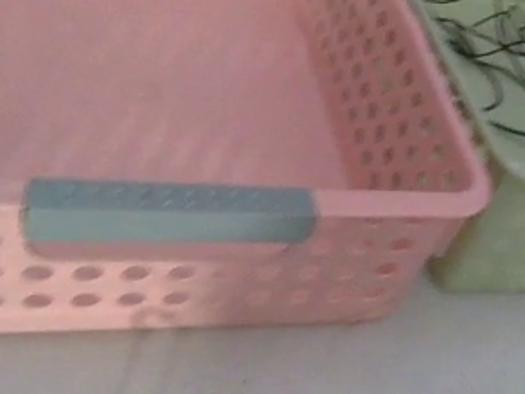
**Would shoving the grey strip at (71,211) rightward bring it closer to the middle of the picture?**
yes

**Want the grey strip closer to the image centre? Push it from which side, right or left?**
left

